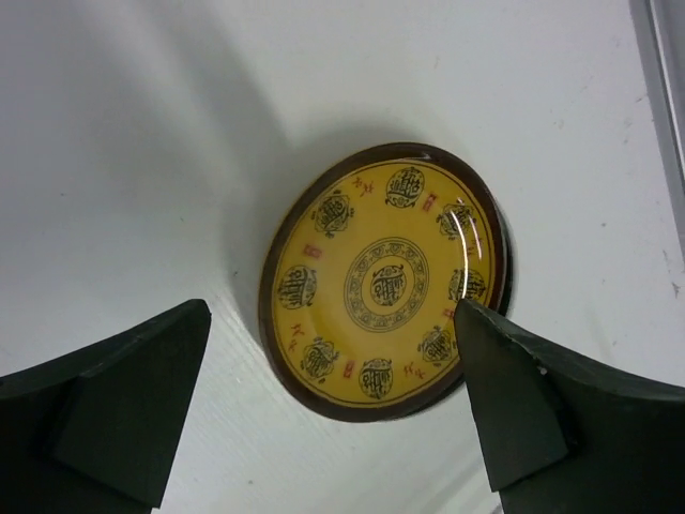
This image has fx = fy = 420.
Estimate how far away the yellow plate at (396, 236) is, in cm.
21.9
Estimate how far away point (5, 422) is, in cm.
6.2
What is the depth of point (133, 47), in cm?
17.6
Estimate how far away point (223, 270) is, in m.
0.207
